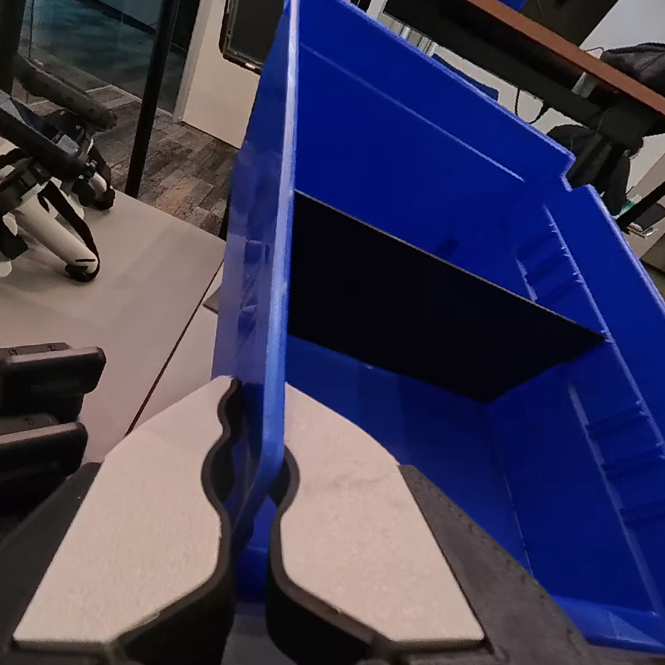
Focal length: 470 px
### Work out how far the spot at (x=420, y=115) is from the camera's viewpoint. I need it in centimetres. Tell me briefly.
The camera is separated from the spot at (x=420, y=115) by 32.4 centimetres.

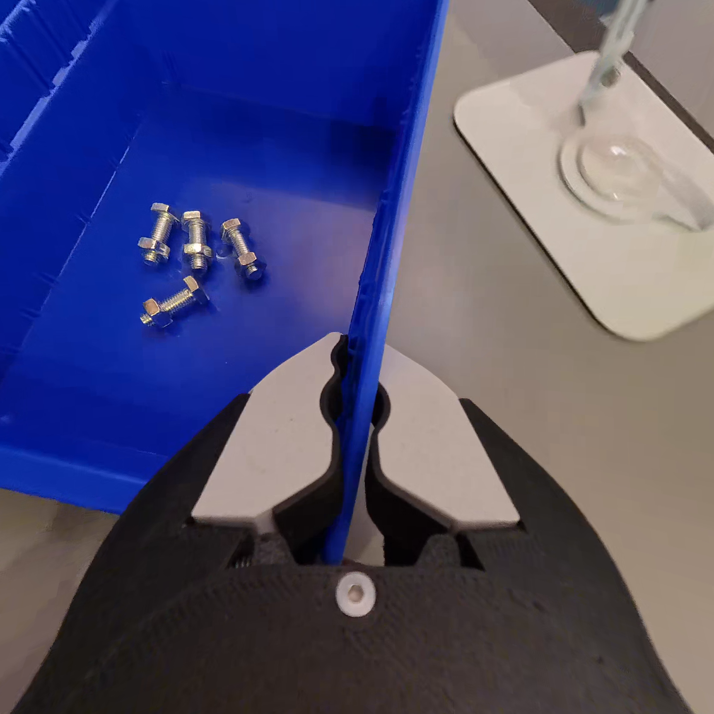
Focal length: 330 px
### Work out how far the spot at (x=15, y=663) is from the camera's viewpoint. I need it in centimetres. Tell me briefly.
The camera is separated from the spot at (x=15, y=663) by 15.2 centimetres.

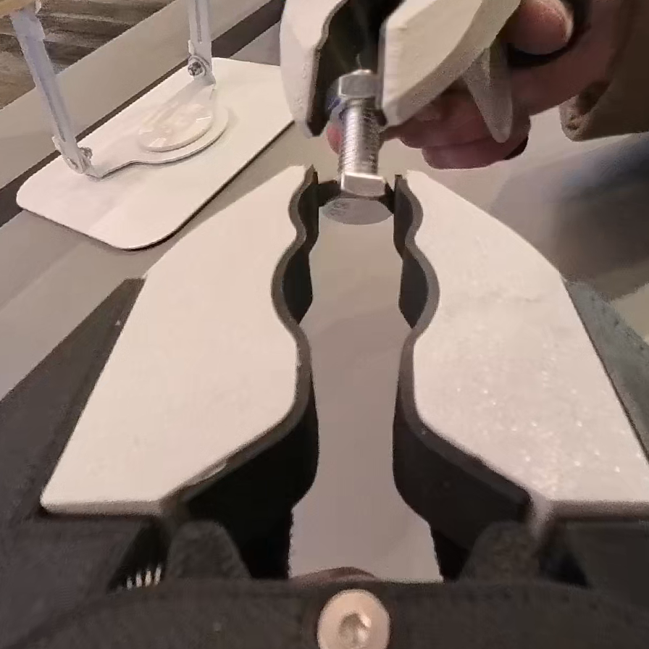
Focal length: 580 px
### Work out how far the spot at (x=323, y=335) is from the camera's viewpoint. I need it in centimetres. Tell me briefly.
The camera is separated from the spot at (x=323, y=335) by 30.5 centimetres.

